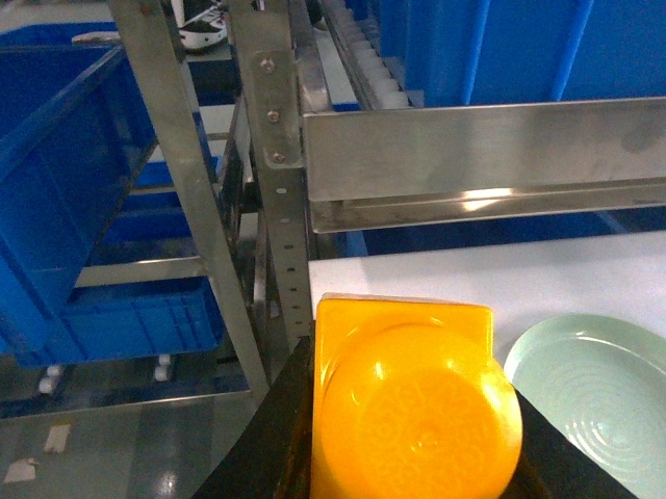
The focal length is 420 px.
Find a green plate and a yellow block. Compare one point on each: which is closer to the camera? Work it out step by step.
Green plate: pixel (590, 371), depth ≈ 35.0 cm
Yellow block: pixel (417, 415), depth ≈ 6.3 cm
Comparison: 6.3 < 35.0
Closer to the camera: yellow block
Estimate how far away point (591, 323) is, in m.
0.370
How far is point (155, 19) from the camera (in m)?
0.312
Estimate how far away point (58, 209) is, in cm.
43.3
